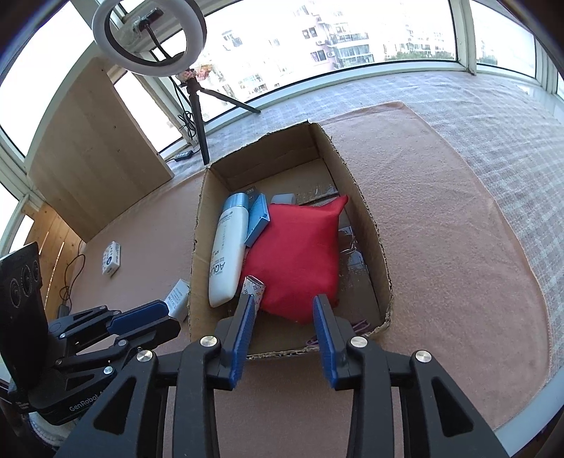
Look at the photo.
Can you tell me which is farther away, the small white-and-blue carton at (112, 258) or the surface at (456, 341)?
The small white-and-blue carton at (112, 258) is further away.

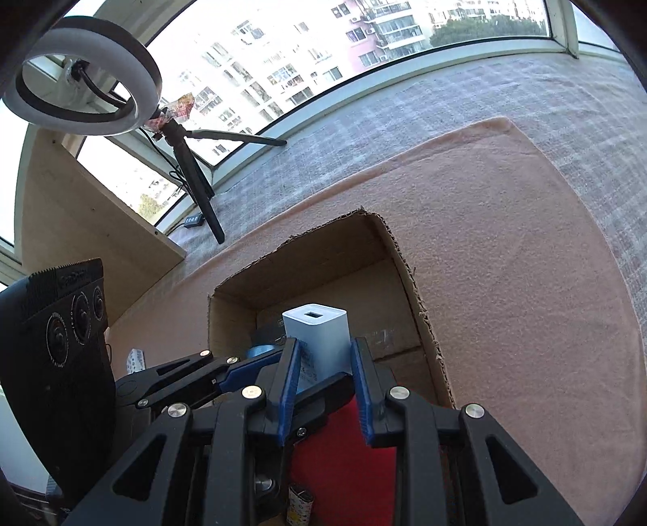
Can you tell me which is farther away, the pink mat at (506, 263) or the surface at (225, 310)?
The surface at (225, 310) is further away.

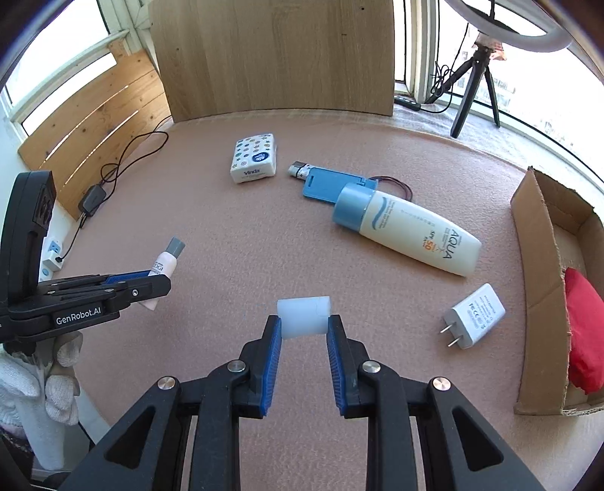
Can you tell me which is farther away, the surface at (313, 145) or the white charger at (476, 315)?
The surface at (313, 145) is further away.

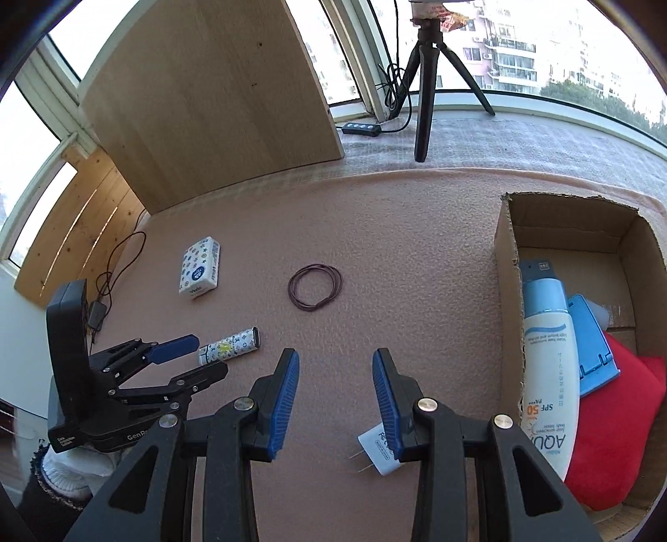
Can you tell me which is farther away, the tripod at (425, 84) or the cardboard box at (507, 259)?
The tripod is further away.

